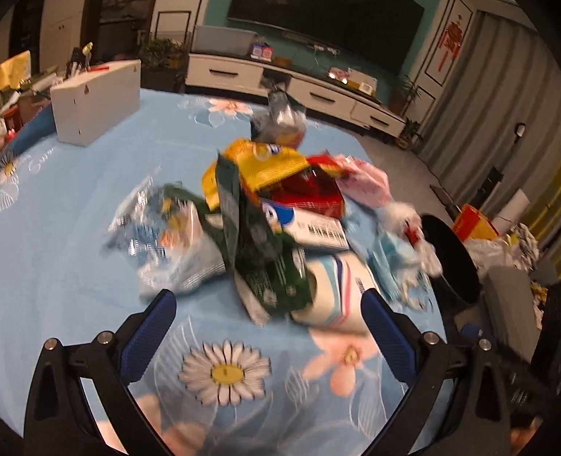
Prompt: Find the depth of the face mask at (x=397, y=256). [centimeters]
Response: 24.2 cm

Prompt: Find the depth of the green bag at (x=266, y=263). [centimeters]
Response: 15.7 cm

Prompt: Find the depth of pixel (x=87, y=225). [centimeters]
Response: 18.3 cm

Prompt: Find the depth of pixel (x=332, y=276). [centimeters]
Response: 19.2 cm

